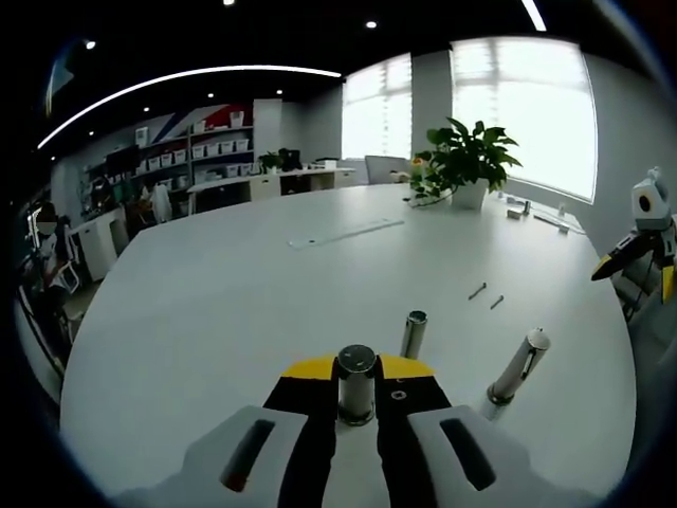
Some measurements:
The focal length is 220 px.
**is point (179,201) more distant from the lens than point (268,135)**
no

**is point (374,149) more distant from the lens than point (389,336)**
yes

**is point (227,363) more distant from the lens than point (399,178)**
no

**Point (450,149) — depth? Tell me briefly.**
Close to 0.74 m.

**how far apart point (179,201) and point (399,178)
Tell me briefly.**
About 4.59 m, straight-line.

